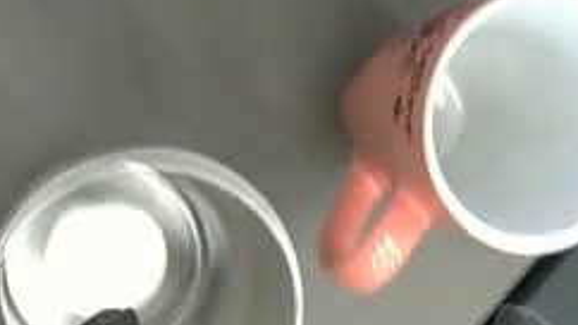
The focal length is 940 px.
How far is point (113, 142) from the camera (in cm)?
29.2
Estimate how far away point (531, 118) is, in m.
0.285
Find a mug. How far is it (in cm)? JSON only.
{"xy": [500, 120], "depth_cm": 30.0}
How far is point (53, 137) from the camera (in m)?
0.286
